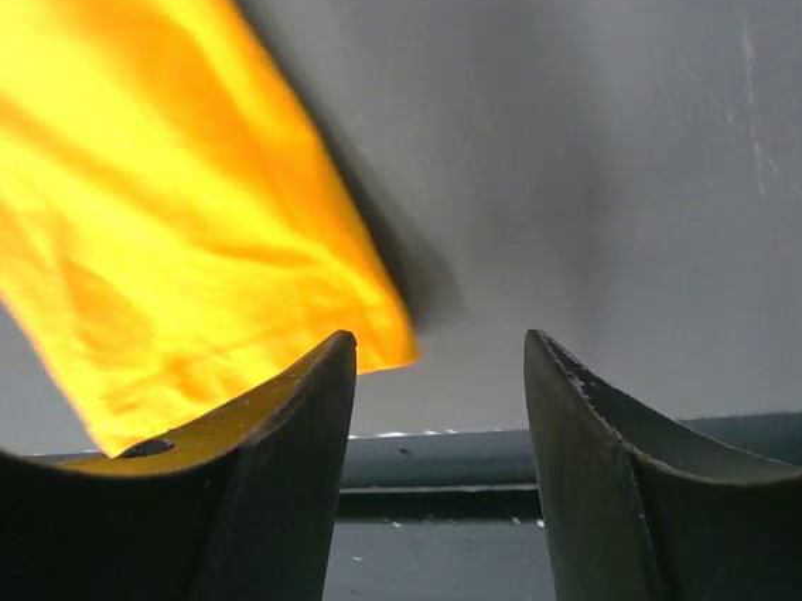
side shift to align with the orange cloth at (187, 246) ... 8.8 centimeters left
forward distance from the jaw tips along the gripper's axis to the orange cloth ... 4.8 centimeters
